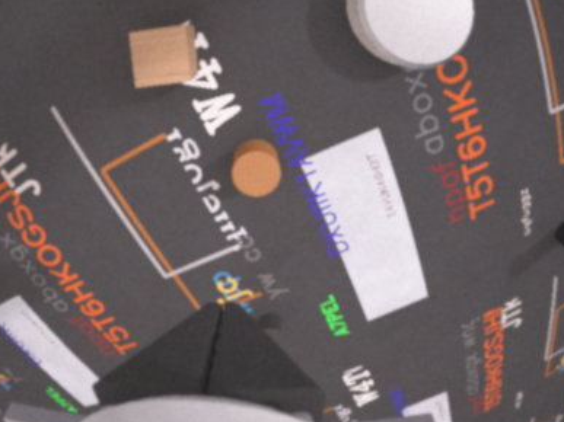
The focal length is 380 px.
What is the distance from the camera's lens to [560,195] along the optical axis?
1.060 feet

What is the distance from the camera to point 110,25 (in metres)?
0.231

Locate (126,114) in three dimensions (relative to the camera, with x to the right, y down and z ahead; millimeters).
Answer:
(-114, -73, 262)

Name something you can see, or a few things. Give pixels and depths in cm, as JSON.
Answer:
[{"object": "block", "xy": [163, 56], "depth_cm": 21.4}, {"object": "can", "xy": [411, 6], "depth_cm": 21.0}, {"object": "cylinder", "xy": [255, 168], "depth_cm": 25.9}]

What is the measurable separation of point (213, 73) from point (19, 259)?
0.257 m

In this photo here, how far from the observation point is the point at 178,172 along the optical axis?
0.286 m

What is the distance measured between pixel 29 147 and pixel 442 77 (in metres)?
0.332

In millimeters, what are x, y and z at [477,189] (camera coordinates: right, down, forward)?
(174, -20, 313)

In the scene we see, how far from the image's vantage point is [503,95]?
0.901ft

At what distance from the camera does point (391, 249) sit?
33.4cm

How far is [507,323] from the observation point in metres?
0.400

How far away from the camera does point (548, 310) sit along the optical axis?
1.312ft

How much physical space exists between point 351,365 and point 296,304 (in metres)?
0.118

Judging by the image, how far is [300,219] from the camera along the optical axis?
0.313 metres

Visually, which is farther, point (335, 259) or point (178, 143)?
point (335, 259)

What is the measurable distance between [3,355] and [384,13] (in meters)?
0.539
